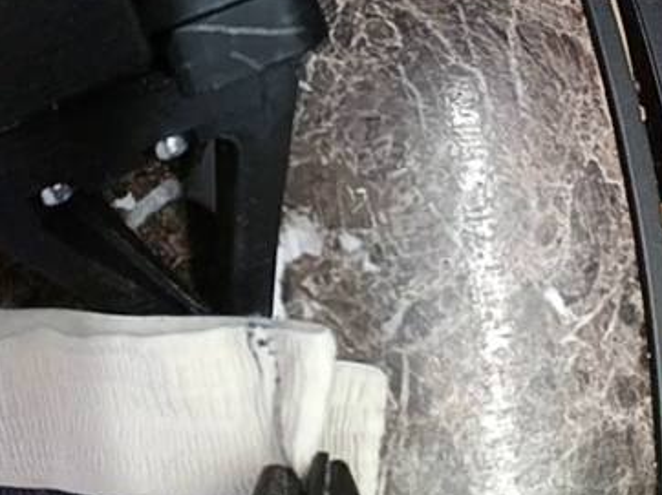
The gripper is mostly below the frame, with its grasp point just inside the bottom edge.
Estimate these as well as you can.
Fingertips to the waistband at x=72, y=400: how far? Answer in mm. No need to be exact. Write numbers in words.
Sixty-two millimetres
